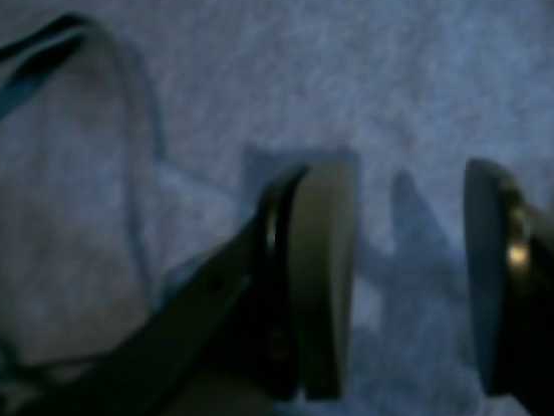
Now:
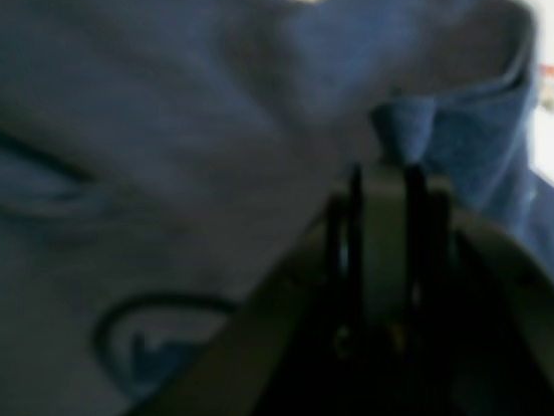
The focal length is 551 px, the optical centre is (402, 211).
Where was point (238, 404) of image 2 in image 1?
on the gripper
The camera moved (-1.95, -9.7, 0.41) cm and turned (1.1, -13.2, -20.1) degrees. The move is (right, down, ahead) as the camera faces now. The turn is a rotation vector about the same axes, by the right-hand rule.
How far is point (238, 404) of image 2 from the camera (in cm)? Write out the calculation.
In image 1: it moves with the camera, so can't triangulate
Estimated depth ≈ 6.1 cm
